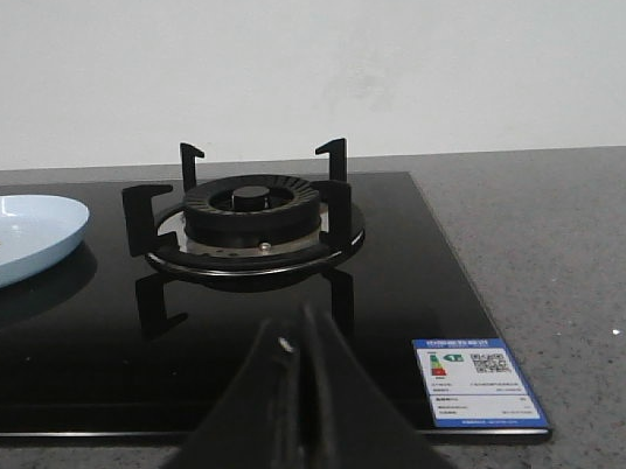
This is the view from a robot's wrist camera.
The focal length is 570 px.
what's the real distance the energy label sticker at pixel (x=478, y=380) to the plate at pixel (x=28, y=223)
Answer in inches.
15.7

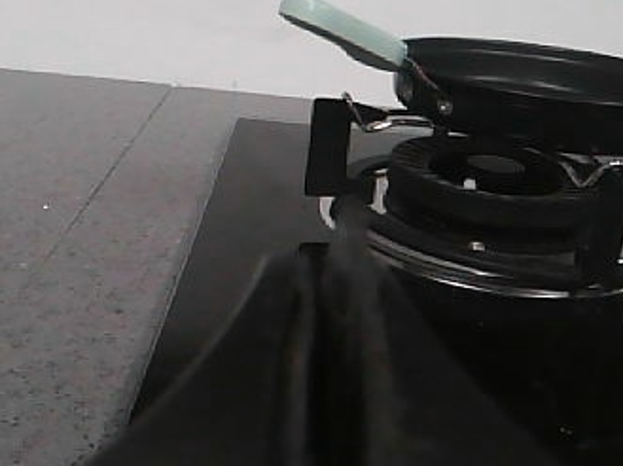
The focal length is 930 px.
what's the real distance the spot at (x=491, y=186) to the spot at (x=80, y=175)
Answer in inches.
9.1

